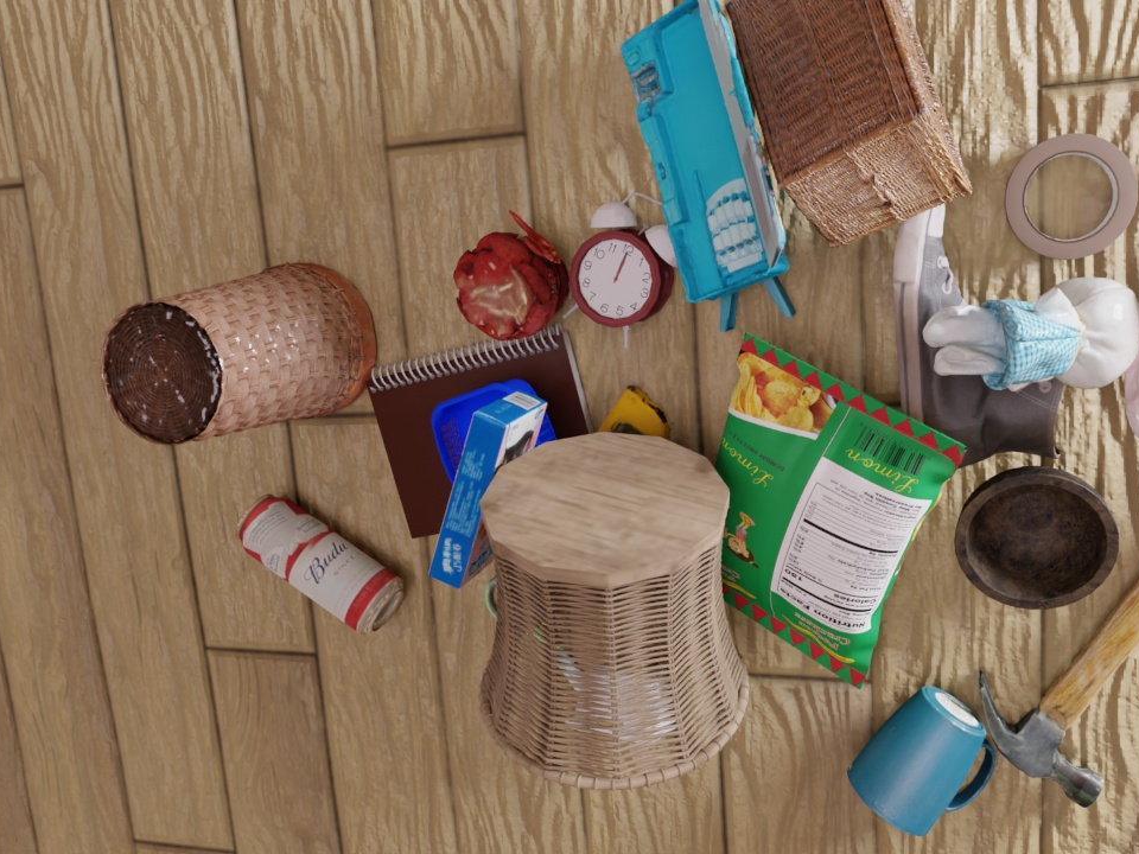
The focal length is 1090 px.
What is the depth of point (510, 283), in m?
0.89
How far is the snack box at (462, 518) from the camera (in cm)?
91.0
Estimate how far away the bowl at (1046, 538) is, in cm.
87.5
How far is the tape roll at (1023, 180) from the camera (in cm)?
83.4
